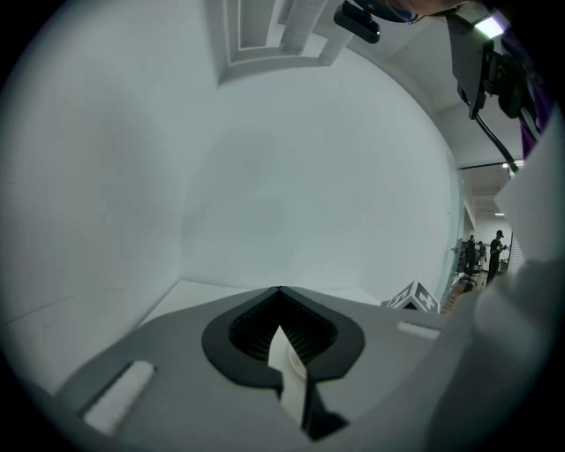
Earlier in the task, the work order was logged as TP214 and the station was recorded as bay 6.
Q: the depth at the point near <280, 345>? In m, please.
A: 0.246
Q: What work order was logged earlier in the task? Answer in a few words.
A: Work order TP214
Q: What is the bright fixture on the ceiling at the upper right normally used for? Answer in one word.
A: Lighting
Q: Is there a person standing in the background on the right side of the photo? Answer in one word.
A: Yes
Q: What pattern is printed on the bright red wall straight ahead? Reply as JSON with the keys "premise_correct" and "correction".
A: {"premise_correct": false, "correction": "The wall straight ahead is plain and whitish, not bright red, and has no printed pattern."}
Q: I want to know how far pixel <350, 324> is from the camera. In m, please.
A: 0.054
